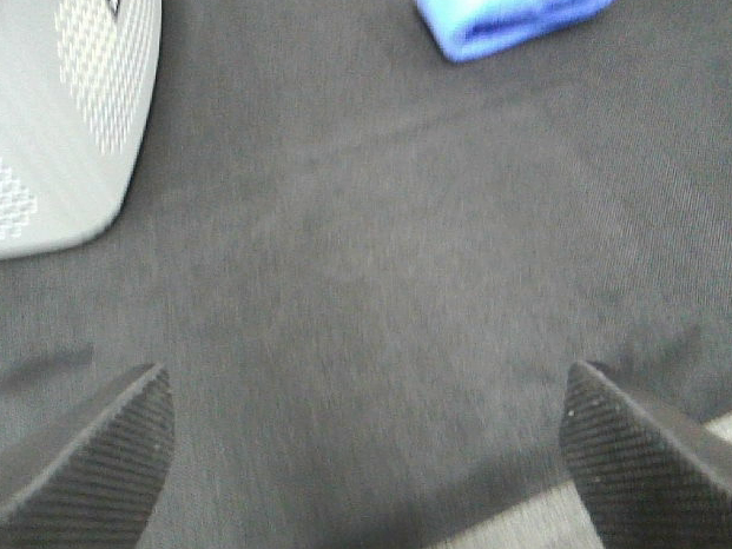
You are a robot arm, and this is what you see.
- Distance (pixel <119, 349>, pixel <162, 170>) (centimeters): 14.1
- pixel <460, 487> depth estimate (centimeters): 31.1
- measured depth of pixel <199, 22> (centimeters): 51.0
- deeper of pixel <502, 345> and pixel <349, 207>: pixel <349, 207>
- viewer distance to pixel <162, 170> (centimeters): 42.5
